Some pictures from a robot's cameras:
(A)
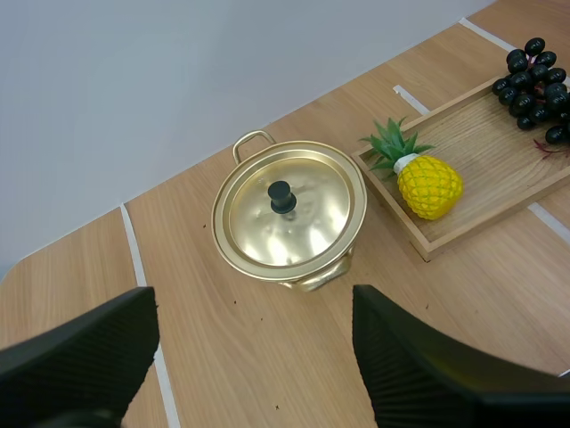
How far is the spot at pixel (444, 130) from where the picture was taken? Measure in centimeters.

roughly 44.4 cm

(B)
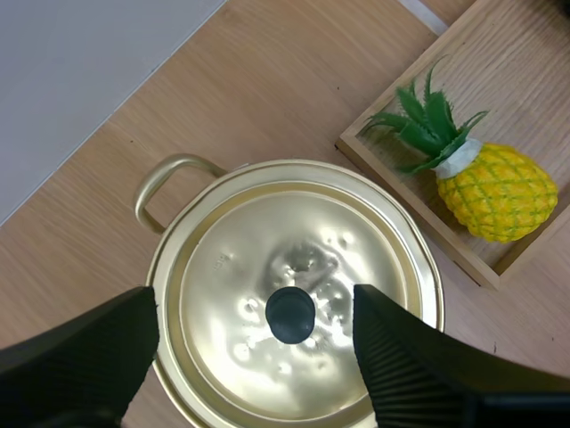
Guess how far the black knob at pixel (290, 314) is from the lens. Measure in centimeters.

roughly 17.1 cm

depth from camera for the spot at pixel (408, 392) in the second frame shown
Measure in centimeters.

roughly 7.2 cm

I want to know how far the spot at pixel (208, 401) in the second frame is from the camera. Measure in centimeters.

roughly 19.7 cm

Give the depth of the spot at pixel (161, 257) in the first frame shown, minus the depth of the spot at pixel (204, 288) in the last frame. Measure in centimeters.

26.2 cm

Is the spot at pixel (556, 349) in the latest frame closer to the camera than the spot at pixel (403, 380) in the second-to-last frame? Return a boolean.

false

